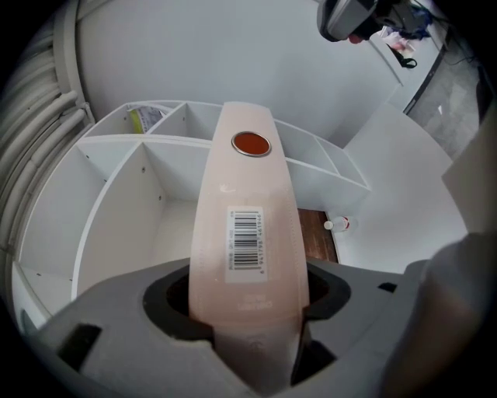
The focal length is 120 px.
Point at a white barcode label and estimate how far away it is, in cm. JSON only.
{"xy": [245, 250], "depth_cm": 7.3}
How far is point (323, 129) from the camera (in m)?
0.742
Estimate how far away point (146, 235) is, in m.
0.237
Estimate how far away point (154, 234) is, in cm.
27.9
